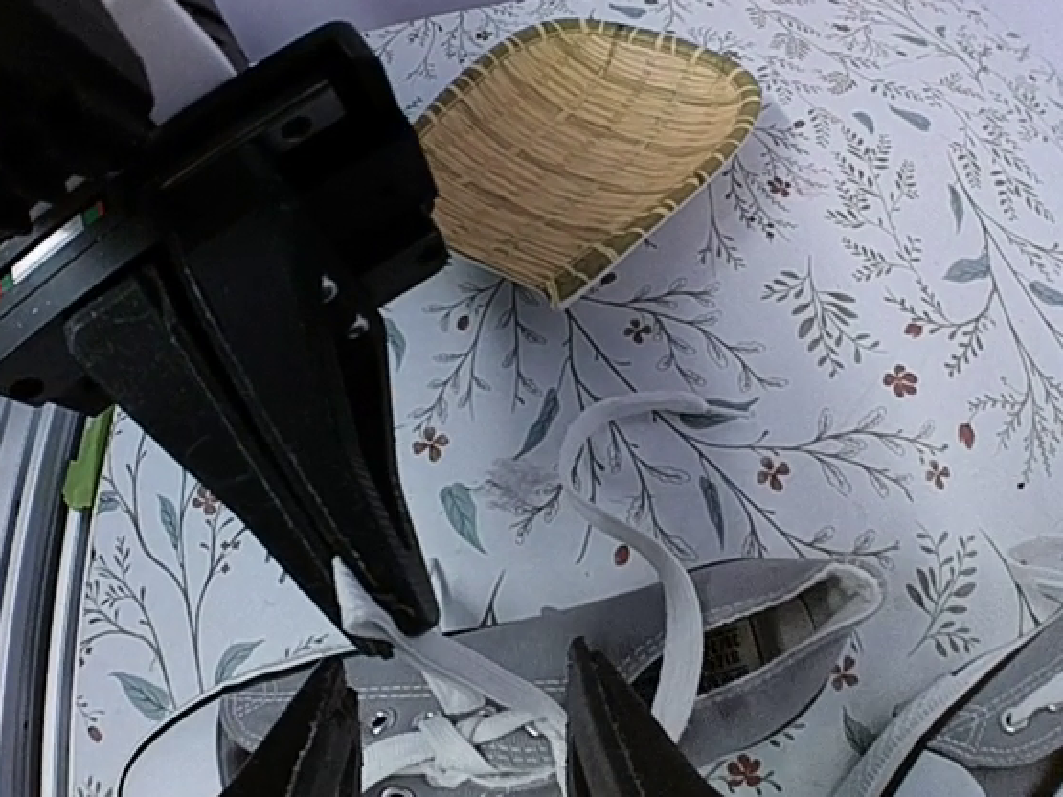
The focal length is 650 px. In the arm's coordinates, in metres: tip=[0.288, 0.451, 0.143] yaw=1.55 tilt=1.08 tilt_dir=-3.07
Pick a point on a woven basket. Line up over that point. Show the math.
Woven basket: pixel (585, 131)
Going straight down, the gripper lands at: (507, 710)
Error right in the image ≈ 0.058 m
Error up in the image ≈ 0.297 m
Image right, in the arm's axes = (cos(yaw), sin(yaw)) = (cos(1.55), sin(1.55)) = (0.021, 1.000)
Image up, in the arm's axes = (-sin(yaw), cos(yaw)) = (-1.000, 0.021)
Move = error right · image right + error up · image up = 0.058 · (0.021, 1.000) + 0.297 · (-1.000, 0.021) = (-0.296, 0.064) m
Goal = tip + move = (0.288, 0.451) + (-0.296, 0.064) = (-0.008, 0.515) m
Length of the move = √((-0.296)² + 0.064²) = 0.303 m
Already lined up (within 0.02 m)? 0.303 ≥ 0.02, so no
